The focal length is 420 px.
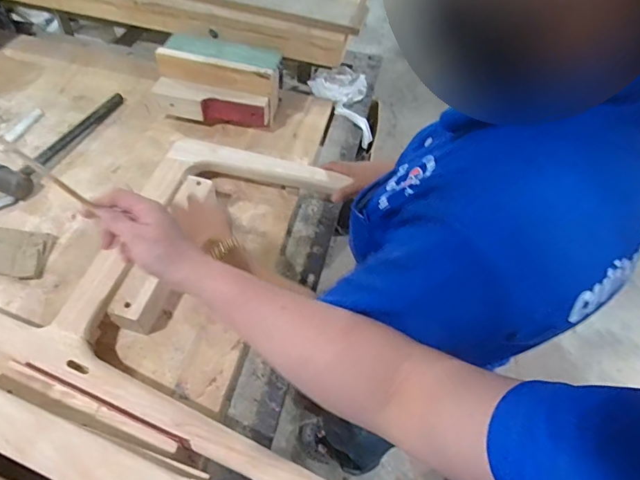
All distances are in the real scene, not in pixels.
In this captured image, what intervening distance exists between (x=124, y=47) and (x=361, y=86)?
60.4 cm

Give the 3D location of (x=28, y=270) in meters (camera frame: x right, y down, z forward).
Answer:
(-0.483, 0.051, 0.652)

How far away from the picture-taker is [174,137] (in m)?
0.857

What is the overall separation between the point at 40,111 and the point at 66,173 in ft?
0.739

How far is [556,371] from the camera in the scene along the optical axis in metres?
1.510

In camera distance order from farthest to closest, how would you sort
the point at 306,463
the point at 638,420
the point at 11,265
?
1. the point at 306,463
2. the point at 11,265
3. the point at 638,420

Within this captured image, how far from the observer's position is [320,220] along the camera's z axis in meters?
0.801

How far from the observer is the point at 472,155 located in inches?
13.27

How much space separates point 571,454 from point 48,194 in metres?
0.859

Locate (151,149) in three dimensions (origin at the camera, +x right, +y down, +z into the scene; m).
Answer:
(-0.353, -0.190, 0.840)

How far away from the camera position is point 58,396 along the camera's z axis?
490 mm

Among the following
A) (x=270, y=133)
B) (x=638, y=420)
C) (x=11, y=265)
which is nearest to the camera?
(x=638, y=420)

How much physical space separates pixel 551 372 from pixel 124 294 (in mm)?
1463

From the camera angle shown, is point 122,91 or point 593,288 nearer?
point 593,288

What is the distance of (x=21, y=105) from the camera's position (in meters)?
0.880

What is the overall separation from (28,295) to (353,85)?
0.790 meters

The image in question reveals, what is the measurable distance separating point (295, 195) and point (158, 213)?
1.403 feet

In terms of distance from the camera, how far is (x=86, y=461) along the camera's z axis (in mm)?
398

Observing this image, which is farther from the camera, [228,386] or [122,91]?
[122,91]

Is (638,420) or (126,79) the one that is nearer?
(638,420)

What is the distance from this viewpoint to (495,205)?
337 mm

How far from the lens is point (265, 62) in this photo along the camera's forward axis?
83.0cm

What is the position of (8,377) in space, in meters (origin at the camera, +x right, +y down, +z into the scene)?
(-0.391, 0.173, 0.493)
